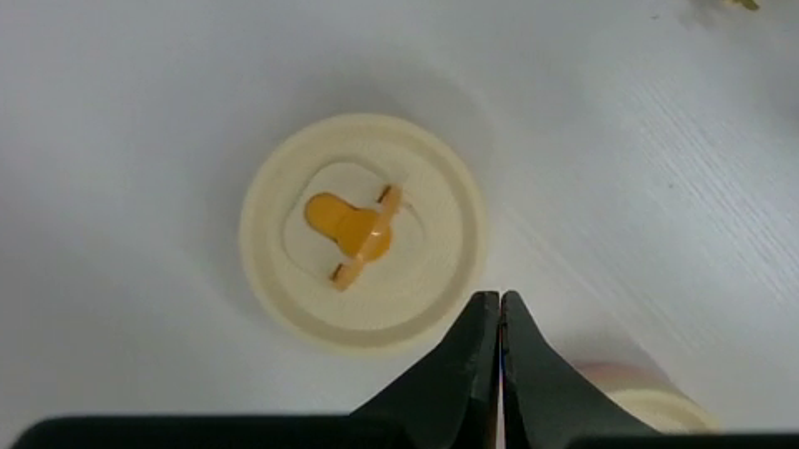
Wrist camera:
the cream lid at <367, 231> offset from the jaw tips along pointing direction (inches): 4.4
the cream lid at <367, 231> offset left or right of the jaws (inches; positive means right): -2.4
